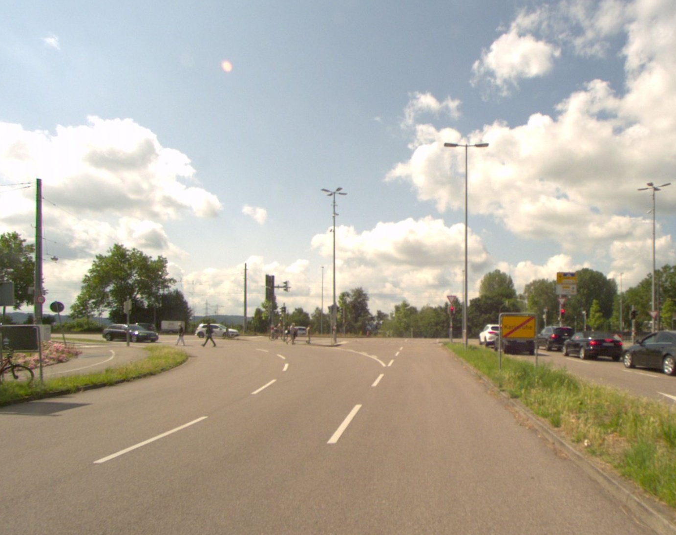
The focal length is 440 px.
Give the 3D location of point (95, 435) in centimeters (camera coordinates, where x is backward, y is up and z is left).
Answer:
(-820, -295, 406)

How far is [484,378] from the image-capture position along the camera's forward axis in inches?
458

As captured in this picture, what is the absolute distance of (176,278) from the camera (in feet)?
282

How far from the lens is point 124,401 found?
12238 mm

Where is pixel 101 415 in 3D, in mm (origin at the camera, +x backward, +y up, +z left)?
(-10240, -3241, 4929)

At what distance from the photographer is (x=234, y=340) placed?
4234 cm

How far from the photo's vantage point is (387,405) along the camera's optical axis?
30.9 ft

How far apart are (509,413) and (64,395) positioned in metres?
11.9

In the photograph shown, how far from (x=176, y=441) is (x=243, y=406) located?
3127 mm

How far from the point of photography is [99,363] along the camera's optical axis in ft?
71.8

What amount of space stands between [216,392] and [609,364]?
15827 mm

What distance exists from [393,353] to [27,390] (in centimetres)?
1734

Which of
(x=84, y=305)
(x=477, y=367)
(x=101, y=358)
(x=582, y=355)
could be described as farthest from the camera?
(x=84, y=305)

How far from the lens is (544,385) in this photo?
337 inches

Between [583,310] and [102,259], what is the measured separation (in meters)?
74.9

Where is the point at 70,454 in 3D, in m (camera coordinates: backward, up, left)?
(-7.03, -2.79, 3.84)

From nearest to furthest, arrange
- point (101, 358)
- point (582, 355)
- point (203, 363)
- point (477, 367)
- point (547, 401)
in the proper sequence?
1. point (547, 401)
2. point (477, 367)
3. point (582, 355)
4. point (203, 363)
5. point (101, 358)

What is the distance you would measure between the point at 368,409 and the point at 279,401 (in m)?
2.82

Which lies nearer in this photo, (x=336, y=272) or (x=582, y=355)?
(x=582, y=355)

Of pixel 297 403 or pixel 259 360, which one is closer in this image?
pixel 297 403

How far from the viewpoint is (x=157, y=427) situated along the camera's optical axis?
8.65 m

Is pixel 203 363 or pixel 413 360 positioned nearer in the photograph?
pixel 413 360

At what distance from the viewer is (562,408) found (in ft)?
21.4
